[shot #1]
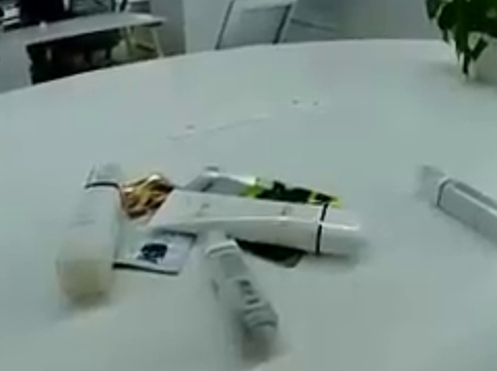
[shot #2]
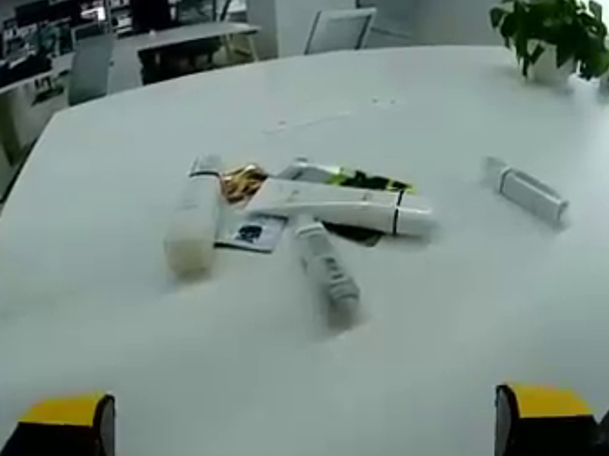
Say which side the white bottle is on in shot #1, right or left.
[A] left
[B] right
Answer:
[A] left
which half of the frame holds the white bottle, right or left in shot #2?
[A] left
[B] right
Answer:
[A] left
